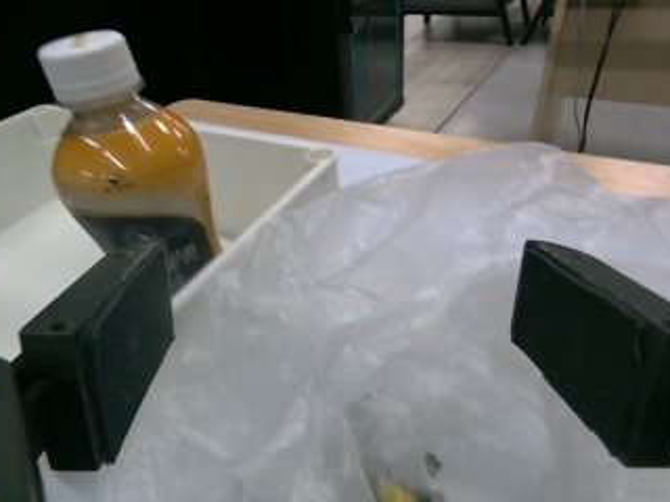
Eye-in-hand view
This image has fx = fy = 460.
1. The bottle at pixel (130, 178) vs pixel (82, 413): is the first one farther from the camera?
yes
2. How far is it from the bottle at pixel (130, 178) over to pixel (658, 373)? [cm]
16.1 cm
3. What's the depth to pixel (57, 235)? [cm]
36.7 cm
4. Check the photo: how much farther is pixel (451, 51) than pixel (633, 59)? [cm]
170.1 cm
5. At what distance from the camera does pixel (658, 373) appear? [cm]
6.9 cm
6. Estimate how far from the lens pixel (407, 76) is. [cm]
264.1 cm
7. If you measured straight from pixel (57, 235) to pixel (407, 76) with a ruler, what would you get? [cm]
256.6 cm
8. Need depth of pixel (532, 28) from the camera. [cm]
288.9 cm
